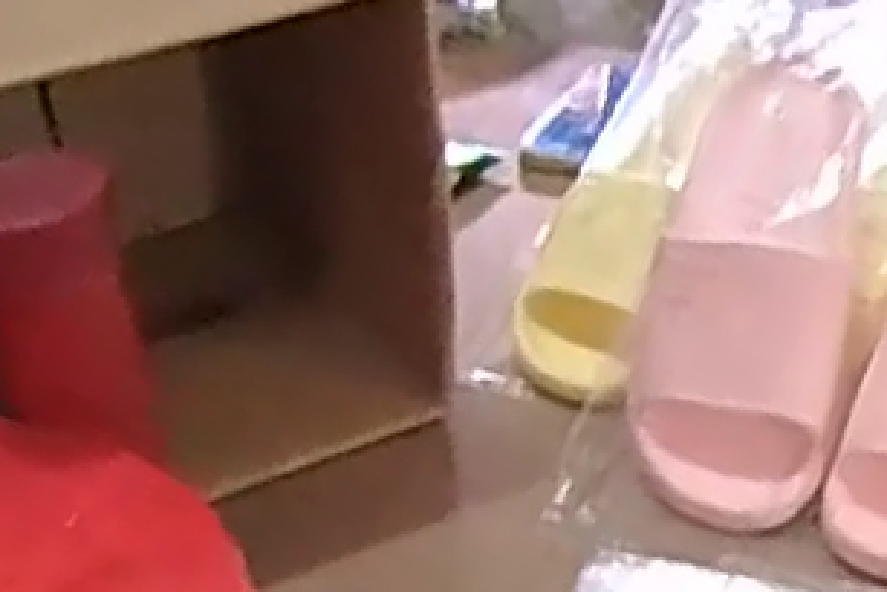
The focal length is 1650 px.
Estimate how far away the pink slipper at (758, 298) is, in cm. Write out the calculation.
Edges: (787, 64), (716, 530)
True size across the view ≈ 23.0 cm
Size in pixels = √((787 − 716)² + (530 − 64)²) = 471 px
Depth = focal length × true size / size in pixels = 1650 × 23.0 / 471 = 80.6 cm
